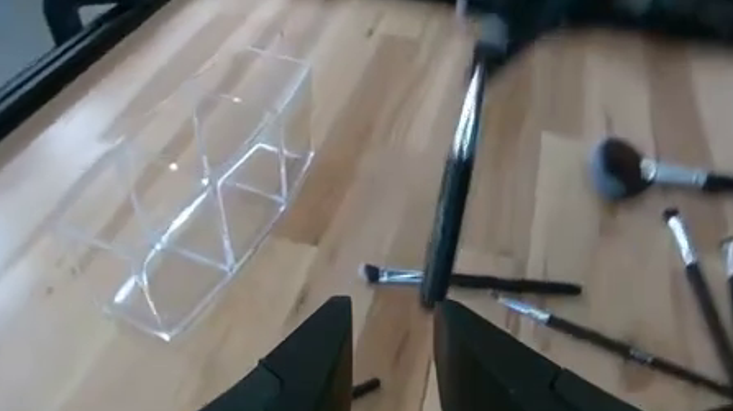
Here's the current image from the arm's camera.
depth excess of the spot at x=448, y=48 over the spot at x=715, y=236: 0.168 m
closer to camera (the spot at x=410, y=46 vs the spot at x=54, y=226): the spot at x=54, y=226
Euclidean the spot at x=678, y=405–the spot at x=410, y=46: 0.385 m
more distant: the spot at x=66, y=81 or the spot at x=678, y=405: the spot at x=66, y=81
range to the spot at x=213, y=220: 0.360 m
